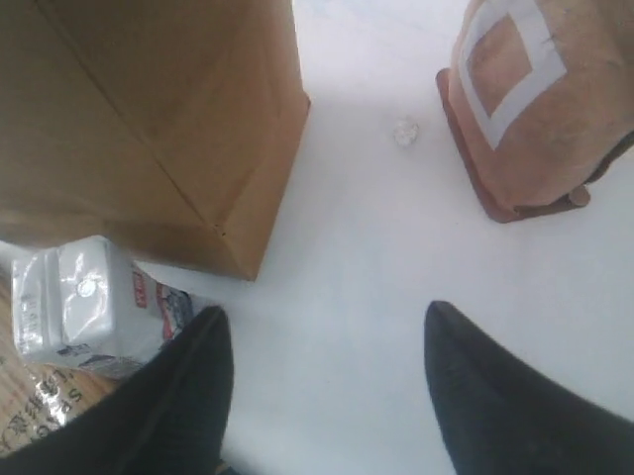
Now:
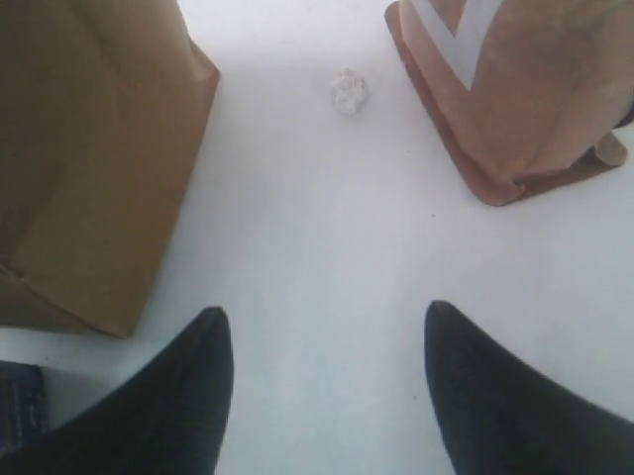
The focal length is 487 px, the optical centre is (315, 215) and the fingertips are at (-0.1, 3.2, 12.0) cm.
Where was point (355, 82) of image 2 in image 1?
[412, 126]
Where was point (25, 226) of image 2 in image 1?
[231, 206]
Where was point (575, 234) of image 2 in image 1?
[548, 247]
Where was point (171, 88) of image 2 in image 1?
[291, 119]
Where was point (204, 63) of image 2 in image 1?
[305, 97]
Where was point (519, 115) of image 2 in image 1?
[521, 172]
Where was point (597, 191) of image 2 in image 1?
[567, 221]
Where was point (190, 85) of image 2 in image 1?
[298, 115]
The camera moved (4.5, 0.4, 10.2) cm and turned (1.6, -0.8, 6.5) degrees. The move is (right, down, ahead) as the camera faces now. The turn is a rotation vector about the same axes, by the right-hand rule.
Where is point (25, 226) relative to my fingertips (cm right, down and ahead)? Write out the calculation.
Same point in image 1: (231, 206)
Lens distortion: small
Without the rotation = (231, 206) rotated by (-1.6, 0.8, -6.5) degrees = (238, 229)
Shift in x = 238 - 25 = 213 px
Pixels from centre = 238 - 315 = -77 px
Depth = (focal length * move right - pixels from centre * move ahead) / shift = (487 * 4.5 - (-77) * 10.2) / 213 = (2191.5 - (-785.4)) / 213 = 2976.9 / 213 = 14.0 cm
Right of the camera = (x - centre x) * depth / focal length = (25 - 315) * 14.0 / 487 = -8.3 cm
Down from the camera = (y - centre y) * depth / focal length = (226 - 215) * 14.0 / 487 = 0.3 cm
Offset = (right, down, depth) - fingertips = (-8.3, 0.3, 14.0) - (-0.1, 3.2, 12.0) = (-8.2, -2.9, 2.0) cm
Would the fingertips close on that exact spot? no
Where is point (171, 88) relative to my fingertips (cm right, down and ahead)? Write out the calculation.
Same point in image 1: (291, 119)
Lens distortion: small
Without the rotation = (291, 119) rotated by (-1.6, 0.8, -6.5) degrees = (288, 136)
Shift in x = 288 - 171 = 117 px
Pixels from centre = 288 - 315 = -27 px
Depth = (focal length * move right - pixels from centre * move ahead) / shift = (487 * 4.5 - (-27) * 10.2) / 117 = (2191.5 - (-275.4)) / 117 = 2466.9 / 117 = 21.1 cm
Right of the camera = (x - centre x) * depth / focal length = (171 - 315) * 21.1 / 487 = -6.2 cm
Down from the camera = (y - centre y) * depth / focal length = (88 - 215) * 21.1 / 487 = -5.5 cm
Offset = (right, down, depth) - fingertips = (-6.2, -5.5, 21.1) - (-0.1, 3.2, 12.0) = (-6.1, -8.7, 9.1) cm
Would the fingertips close on that exact spot? no
